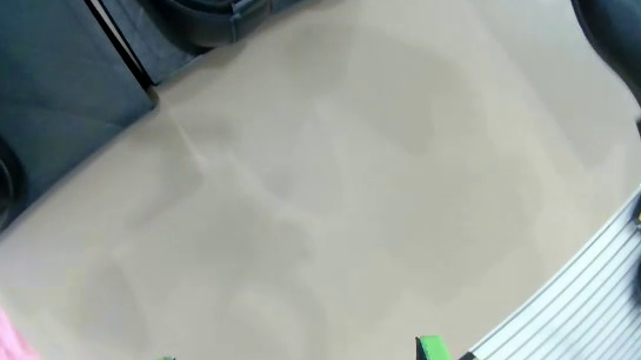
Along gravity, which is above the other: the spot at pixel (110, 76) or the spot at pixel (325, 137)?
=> It's the spot at pixel (110, 76).
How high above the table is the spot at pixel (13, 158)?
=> Its height is 0.070 m.
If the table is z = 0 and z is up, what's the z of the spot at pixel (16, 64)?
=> Its height is 0.082 m.
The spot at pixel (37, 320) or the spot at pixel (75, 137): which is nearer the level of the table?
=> It's the spot at pixel (37, 320).
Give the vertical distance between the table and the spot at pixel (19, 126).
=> It's 0.073 m up.
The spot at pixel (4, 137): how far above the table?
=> Its height is 0.074 m.
